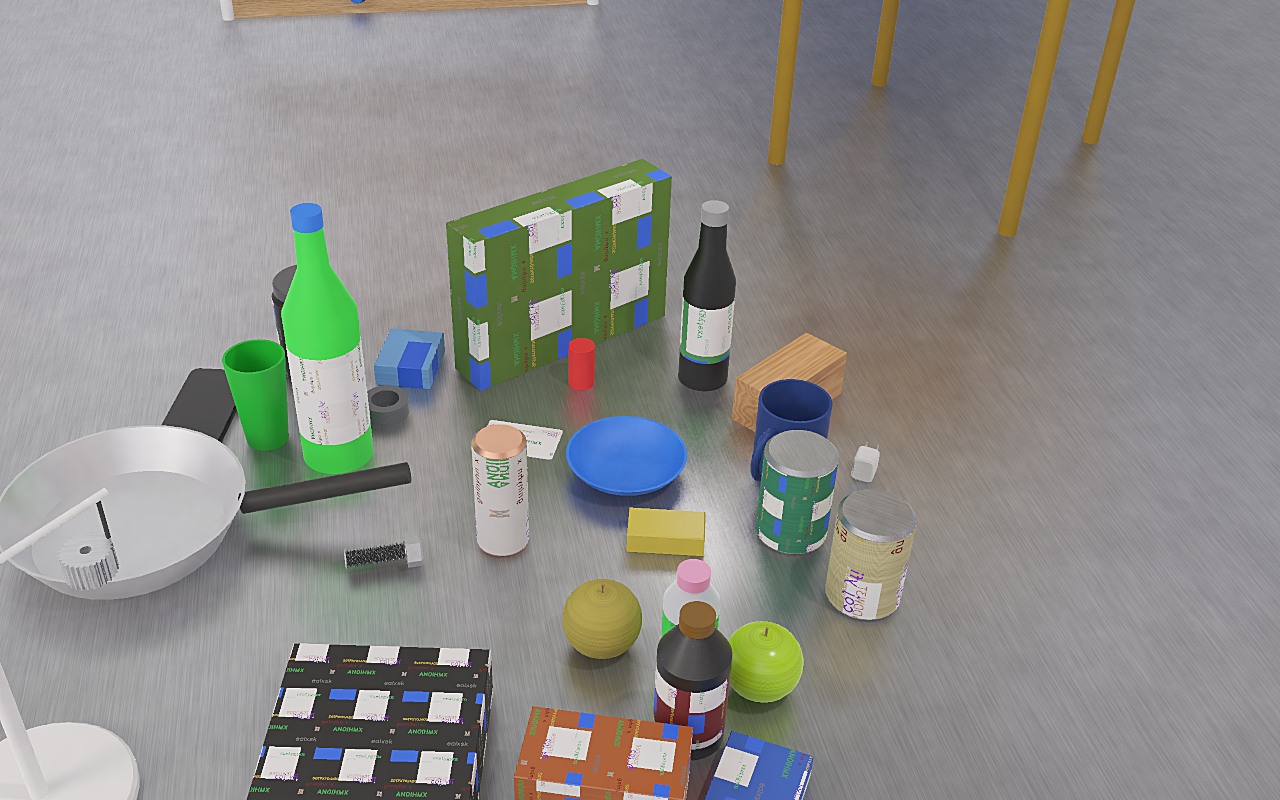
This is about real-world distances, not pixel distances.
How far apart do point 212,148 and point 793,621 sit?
127.0 cm

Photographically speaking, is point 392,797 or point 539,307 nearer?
point 392,797

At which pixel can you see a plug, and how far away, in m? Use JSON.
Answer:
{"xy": [865, 463], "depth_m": 1.424}

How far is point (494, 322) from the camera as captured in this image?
1.51m

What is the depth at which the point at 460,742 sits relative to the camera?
1.07 m

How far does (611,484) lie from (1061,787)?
0.55 metres

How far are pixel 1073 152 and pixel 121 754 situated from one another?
5.507ft

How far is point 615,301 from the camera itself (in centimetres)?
162.1

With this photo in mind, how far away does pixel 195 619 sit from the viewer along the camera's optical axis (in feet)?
4.09

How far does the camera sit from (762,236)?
1870mm

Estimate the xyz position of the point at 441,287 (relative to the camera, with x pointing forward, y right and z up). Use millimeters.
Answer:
(1734, -262, 148)

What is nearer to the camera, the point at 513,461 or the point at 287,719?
the point at 287,719

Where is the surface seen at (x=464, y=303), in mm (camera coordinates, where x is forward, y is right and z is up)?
(1502, -201, 110)

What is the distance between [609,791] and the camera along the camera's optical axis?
1.03m

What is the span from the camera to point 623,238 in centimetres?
157.5

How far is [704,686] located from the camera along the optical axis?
3.533ft

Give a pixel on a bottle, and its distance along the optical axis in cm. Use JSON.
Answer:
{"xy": [325, 355], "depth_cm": 133.1}

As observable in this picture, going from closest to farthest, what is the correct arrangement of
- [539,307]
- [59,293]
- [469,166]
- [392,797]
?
[392,797] → [539,307] → [59,293] → [469,166]

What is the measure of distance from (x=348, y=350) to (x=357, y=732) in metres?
0.42
